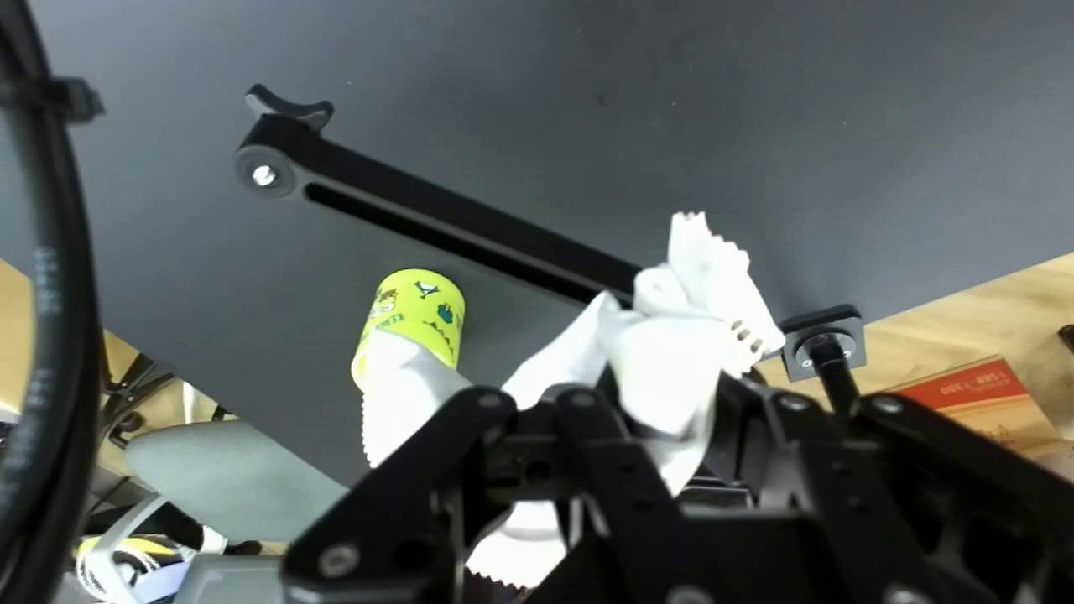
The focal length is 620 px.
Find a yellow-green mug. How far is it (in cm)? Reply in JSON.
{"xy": [419, 309], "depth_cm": 53.6}
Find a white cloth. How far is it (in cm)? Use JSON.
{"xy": [667, 361], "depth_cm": 14.7}
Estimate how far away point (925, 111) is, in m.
0.467
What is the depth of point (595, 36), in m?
0.430
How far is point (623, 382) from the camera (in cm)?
14.9
